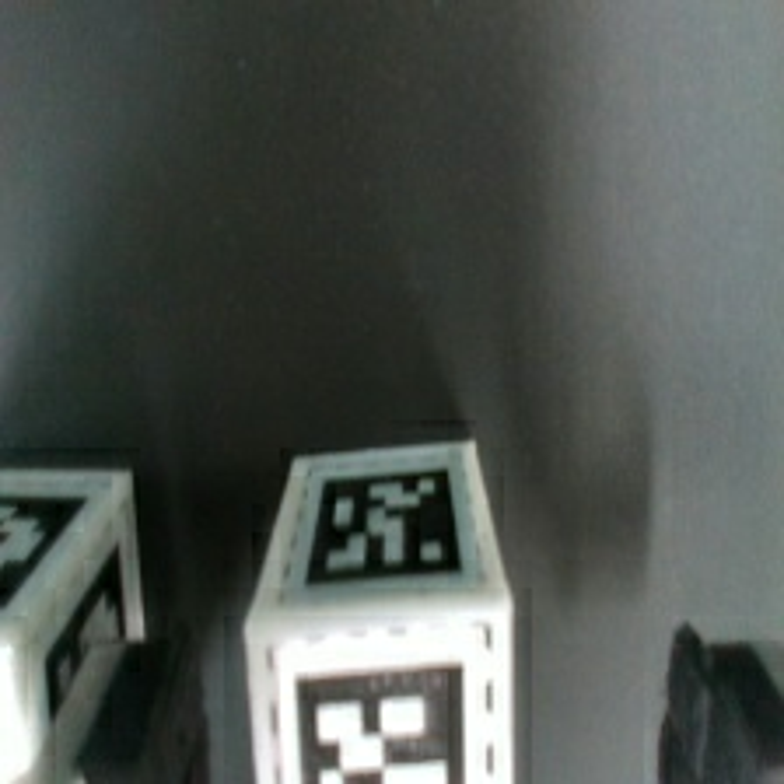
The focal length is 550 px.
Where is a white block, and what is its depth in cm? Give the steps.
Position in the image: (386, 656)
Edge pixels: (250, 614), (509, 614)
Size in the image = 509 − 250 = 259 px
True size ≈ 3.0 cm
Distance from the camera = focal length × true size / size in the image = 550 × 3.0 / 259 = 6.4 cm
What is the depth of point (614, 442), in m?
0.093
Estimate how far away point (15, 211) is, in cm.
8.5
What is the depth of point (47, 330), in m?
0.088
